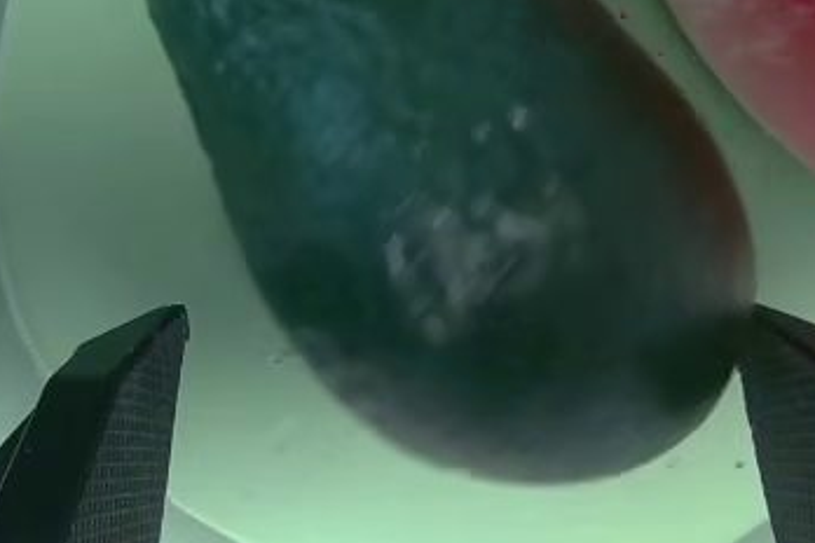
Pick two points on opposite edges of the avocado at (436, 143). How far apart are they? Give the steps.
Real size ≈ 5.8 cm
Endpoints: (260, 290), (602, 7)
Apparent size = √((602 − 260)² + (290 − 7)²) = 444 px
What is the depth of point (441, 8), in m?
0.106
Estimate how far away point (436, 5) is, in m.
0.106
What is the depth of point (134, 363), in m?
0.107
